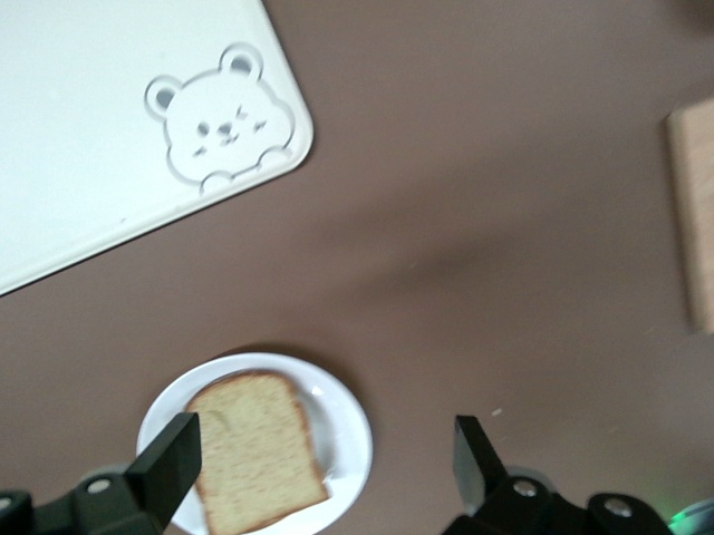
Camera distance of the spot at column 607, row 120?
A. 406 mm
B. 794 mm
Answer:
A. 406 mm
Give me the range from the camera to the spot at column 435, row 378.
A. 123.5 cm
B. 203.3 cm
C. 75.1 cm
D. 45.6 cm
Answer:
D. 45.6 cm
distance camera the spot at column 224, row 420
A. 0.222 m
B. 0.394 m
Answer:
B. 0.394 m
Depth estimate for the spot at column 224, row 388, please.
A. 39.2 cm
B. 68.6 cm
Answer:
A. 39.2 cm
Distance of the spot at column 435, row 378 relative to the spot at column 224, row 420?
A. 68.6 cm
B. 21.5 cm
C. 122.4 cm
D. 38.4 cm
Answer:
B. 21.5 cm
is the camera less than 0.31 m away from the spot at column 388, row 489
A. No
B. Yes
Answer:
A. No
